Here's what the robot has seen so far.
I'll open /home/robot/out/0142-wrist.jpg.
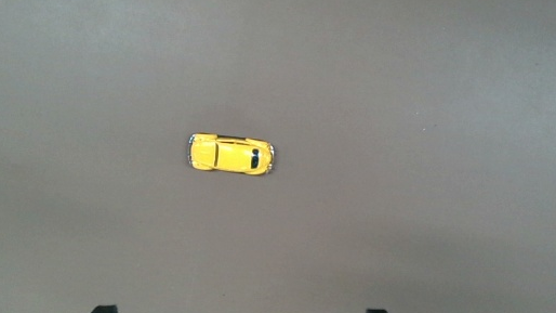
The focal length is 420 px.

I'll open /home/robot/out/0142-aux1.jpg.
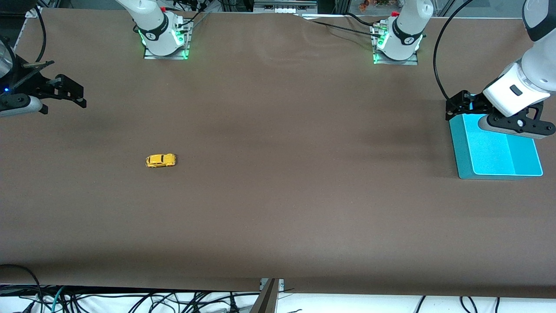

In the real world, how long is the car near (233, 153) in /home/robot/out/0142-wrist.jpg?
4.3 inches

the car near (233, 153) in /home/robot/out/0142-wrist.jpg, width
1.8 inches

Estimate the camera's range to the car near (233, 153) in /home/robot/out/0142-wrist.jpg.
20.9 inches

